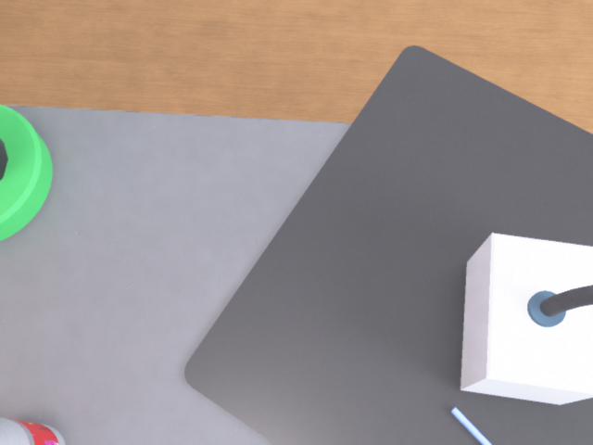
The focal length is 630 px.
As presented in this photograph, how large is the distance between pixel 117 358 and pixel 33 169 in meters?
0.18

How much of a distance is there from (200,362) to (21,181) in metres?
0.23

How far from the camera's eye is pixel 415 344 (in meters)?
0.54

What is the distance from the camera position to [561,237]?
1.874 feet

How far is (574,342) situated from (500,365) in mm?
58

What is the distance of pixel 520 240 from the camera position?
485 millimetres

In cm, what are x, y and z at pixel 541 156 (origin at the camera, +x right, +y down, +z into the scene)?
(23.4, -6.3, 60.1)

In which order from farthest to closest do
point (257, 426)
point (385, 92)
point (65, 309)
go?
point (385, 92) > point (65, 309) > point (257, 426)

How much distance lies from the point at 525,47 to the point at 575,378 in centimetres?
147.0

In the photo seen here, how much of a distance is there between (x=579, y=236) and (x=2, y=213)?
1.680 feet

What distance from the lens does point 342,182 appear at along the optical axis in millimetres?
591

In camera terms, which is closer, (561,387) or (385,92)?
(561,387)

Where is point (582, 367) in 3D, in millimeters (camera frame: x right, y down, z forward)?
(205, 104, 451)

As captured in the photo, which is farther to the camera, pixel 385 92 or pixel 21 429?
pixel 385 92

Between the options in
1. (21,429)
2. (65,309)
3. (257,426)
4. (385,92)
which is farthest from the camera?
(385,92)

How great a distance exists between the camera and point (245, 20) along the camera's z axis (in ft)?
5.76

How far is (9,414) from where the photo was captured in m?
0.52

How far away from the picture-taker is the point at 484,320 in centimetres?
47.8

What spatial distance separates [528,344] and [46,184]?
434 mm

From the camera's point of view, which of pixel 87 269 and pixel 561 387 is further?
pixel 87 269

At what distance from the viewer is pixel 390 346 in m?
0.54

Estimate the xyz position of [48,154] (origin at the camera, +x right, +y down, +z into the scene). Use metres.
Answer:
(-0.234, -0.064, 0.594)

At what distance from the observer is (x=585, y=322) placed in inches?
18.21
